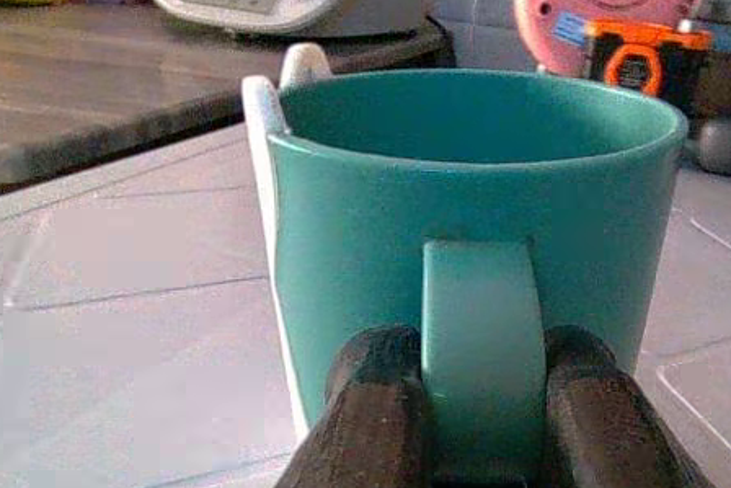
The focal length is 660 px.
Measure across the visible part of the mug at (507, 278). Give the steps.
Actual size ≈ 7.4 cm
Endpoints: (268, 248), (650, 296)
Apparent size = √((650 - 268)² + (296 - 248)²) = 385 px
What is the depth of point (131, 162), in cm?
34.9
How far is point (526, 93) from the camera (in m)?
0.168
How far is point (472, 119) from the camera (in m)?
0.173
